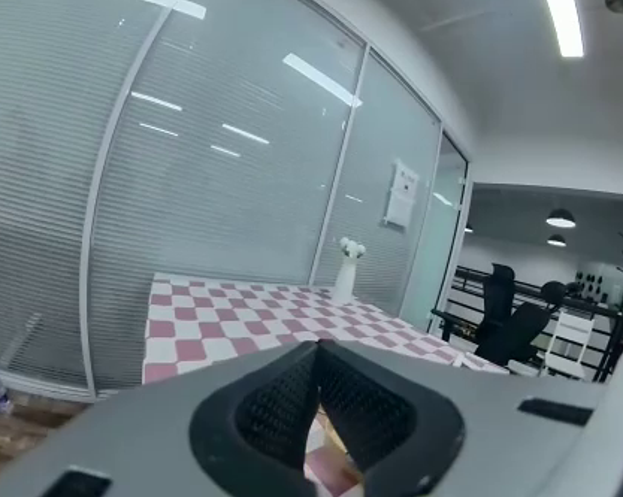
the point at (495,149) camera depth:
2.1 m
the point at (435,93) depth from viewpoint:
1.6 m
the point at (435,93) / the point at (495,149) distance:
1.2 m
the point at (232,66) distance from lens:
0.8 m
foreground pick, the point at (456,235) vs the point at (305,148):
The point at (305,148)
